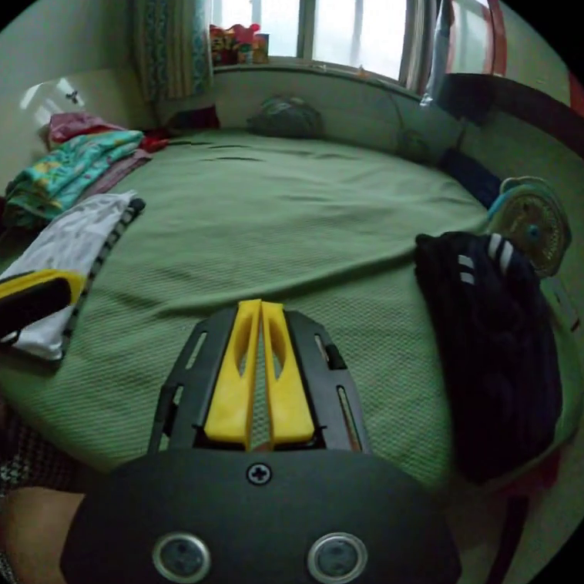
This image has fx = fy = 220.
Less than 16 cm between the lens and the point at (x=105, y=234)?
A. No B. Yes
A
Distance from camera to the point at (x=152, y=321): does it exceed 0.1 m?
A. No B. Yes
B
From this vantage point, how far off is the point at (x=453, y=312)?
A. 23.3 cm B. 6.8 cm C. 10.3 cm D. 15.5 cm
A
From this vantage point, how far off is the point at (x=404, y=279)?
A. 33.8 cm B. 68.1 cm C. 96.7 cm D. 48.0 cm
A
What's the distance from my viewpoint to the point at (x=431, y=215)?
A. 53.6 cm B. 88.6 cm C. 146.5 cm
A
